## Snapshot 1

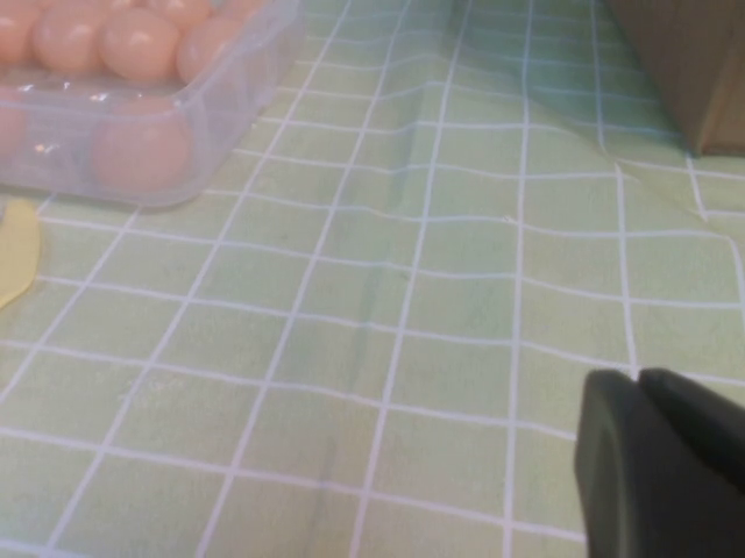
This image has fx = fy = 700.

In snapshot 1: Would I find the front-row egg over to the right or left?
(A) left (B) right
A
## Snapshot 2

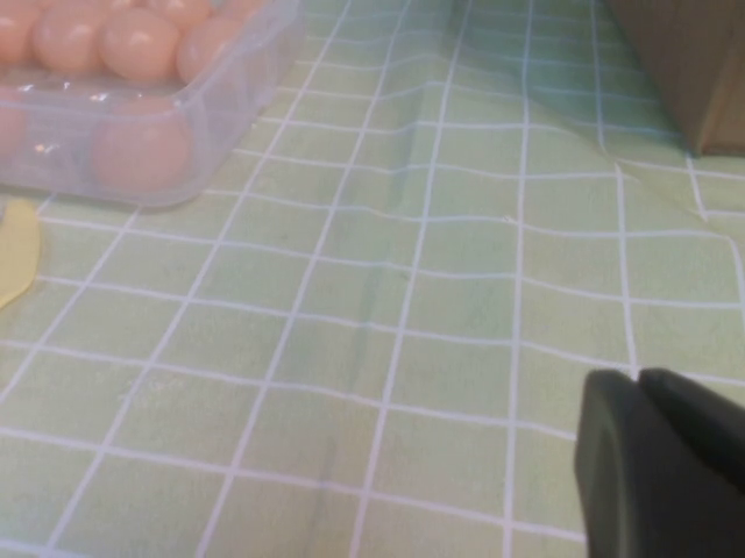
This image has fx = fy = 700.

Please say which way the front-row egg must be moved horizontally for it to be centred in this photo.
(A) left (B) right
B
